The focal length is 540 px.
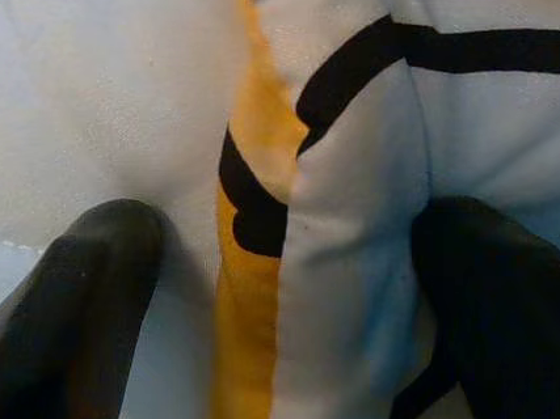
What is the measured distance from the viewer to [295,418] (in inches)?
3.51

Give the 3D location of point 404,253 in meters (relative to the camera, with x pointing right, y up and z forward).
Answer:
(0.021, -0.007, 0.091)

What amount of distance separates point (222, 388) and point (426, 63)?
0.066 meters

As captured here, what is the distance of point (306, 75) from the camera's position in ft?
0.253

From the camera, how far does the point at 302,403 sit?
0.089 m

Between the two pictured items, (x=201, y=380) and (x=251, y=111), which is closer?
(x=251, y=111)

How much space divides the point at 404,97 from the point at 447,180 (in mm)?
18

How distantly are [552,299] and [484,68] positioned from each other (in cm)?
4.0

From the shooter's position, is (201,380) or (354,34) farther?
(201,380)

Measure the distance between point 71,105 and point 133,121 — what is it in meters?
0.012

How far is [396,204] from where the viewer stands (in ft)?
0.287

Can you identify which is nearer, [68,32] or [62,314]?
[62,314]

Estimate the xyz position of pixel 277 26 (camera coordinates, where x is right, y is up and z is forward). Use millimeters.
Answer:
(0, 27, 76)

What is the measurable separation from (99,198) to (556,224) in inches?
3.26

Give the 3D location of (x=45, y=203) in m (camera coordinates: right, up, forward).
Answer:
(-0.045, 0.001, 0.100)

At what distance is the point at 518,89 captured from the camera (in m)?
0.089

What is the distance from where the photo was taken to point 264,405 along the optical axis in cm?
9.0

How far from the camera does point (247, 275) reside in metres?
0.086

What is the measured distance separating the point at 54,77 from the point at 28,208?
2.6 centimetres

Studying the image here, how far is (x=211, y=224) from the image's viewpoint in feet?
0.326

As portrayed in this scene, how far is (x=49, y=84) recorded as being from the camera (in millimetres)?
97
